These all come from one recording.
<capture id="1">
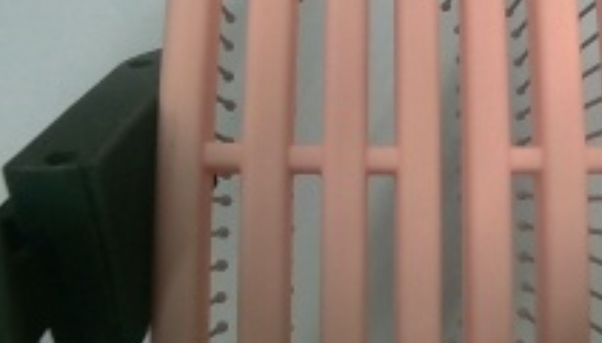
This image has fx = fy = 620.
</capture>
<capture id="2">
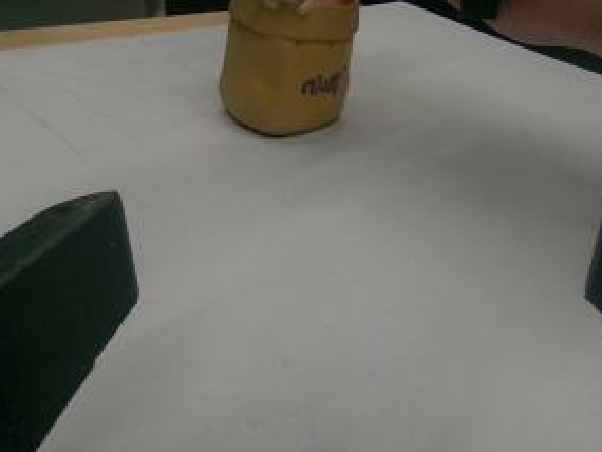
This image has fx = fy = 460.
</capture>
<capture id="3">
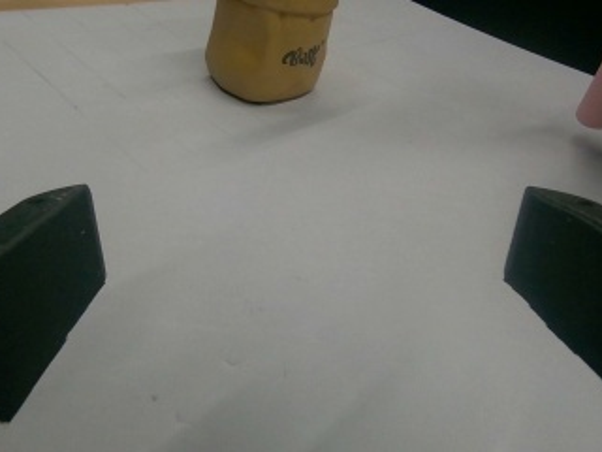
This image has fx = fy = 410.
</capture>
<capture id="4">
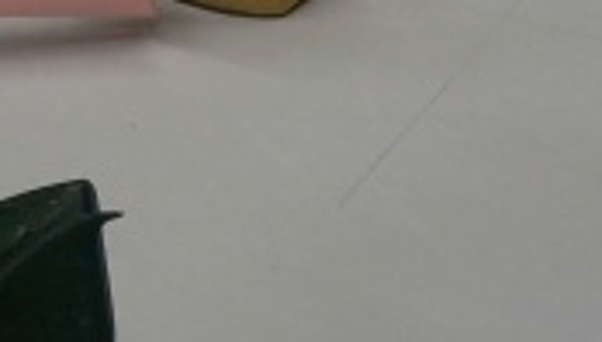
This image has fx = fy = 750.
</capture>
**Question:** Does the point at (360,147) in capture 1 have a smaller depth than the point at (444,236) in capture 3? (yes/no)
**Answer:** yes

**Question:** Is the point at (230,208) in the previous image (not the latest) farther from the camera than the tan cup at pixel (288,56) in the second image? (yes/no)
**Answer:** no

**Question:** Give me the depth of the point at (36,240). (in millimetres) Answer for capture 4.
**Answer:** 76 mm

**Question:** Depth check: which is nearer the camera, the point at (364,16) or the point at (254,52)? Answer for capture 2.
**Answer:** the point at (254,52)

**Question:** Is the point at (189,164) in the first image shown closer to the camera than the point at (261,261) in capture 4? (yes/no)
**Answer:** yes

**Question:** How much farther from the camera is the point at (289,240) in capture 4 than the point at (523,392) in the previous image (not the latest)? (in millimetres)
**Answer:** 38 mm

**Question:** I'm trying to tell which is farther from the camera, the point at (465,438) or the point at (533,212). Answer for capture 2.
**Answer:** the point at (533,212)

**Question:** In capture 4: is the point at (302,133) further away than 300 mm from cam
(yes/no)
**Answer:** no

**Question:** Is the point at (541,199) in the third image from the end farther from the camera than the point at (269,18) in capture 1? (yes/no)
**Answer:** yes

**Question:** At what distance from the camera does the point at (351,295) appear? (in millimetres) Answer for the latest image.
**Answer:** 179 mm

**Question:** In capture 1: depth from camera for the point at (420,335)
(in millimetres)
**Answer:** 73 mm

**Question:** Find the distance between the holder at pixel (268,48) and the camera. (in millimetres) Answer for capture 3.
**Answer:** 252 mm

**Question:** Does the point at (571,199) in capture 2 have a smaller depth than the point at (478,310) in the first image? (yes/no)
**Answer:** no

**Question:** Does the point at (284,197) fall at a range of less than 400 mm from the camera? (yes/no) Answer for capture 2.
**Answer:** yes

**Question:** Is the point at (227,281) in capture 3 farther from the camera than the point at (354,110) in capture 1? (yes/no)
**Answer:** yes

